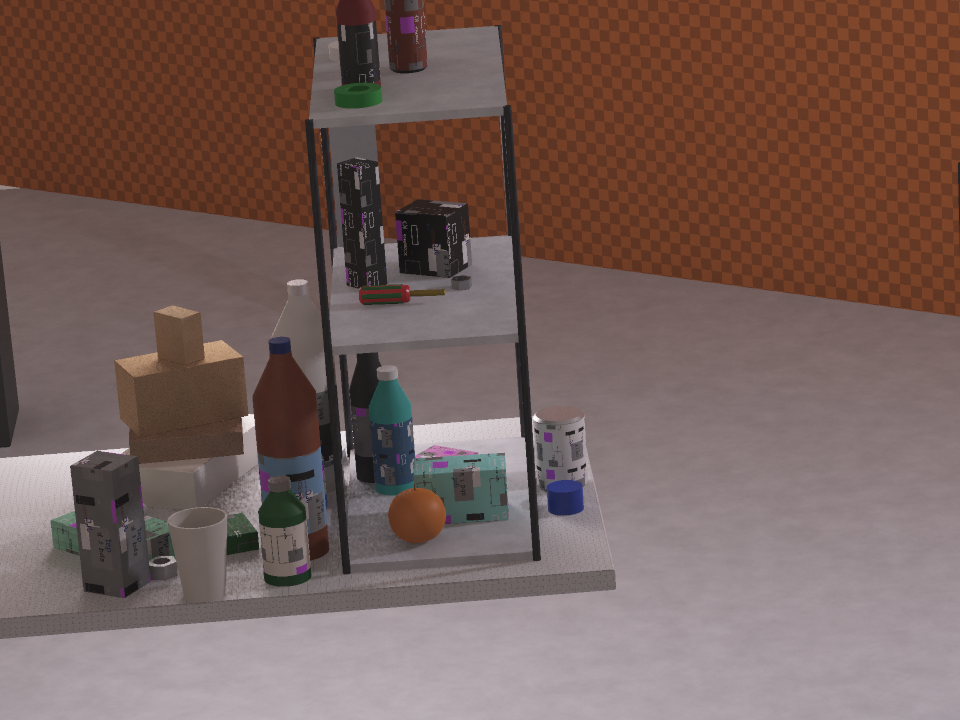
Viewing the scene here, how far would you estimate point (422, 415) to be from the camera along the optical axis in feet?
24.51

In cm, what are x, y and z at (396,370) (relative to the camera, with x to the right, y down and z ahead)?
(-11.9, 1.5, 506.5)

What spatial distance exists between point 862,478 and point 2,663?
174.2 cm

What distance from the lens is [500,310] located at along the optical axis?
191.27 inches

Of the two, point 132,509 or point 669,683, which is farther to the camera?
point 669,683

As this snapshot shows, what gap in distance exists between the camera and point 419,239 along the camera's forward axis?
502.2 centimetres

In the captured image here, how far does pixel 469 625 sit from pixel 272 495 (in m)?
1.61

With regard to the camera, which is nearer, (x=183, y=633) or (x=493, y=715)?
(x=493, y=715)

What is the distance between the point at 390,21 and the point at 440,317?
41.1 centimetres

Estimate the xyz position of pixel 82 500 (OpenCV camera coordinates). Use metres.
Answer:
(-0.540, 0.191, 4.806)

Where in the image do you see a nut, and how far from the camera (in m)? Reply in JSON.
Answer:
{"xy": [163, 567], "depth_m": 4.871}

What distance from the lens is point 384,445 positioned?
5077mm

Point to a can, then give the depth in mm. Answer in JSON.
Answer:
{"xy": [560, 445], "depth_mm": 5071}

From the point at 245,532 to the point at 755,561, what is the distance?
5.980ft

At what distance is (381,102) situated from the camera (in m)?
4.72

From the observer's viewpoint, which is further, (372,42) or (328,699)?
(328,699)

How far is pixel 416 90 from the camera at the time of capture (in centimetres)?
476.9

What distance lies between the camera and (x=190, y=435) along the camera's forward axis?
16.898 feet

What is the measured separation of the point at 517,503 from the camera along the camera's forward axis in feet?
16.52
